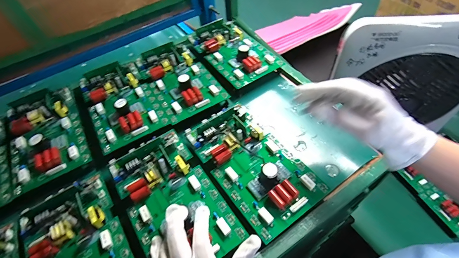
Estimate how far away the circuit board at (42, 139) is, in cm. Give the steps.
Opposite edges: (29, 94), (53, 179)
Actual size ≈ 16.1 cm
Size in the image = √((53 − 29)² + (179 − 94)²) = 88 px
Focal length ≈ 260 px
Distance = focal length × actual size / size in the image = 260 × 16.1 / 88 = 47.6 cm
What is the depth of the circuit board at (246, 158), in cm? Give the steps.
Opposite edges: (212, 114), (297, 219)
Actual size ≈ 21.3 cm
Size in the image = √((297 − 212)² + (219 − 114)²) = 135 px
Distance = focal length × actual size / size in the image = 260 × 21.3 / 135 = 41.0 cm
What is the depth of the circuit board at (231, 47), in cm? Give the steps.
Opposite edges: (207, 23), (264, 76)
Actual size ≈ 17.4 cm
Size in the image = √((264 − 207)² + (76 − 23)²) = 78 px
Distance = focal length × actual size / size in the image = 260 × 17.4 / 78 = 58.0 cm
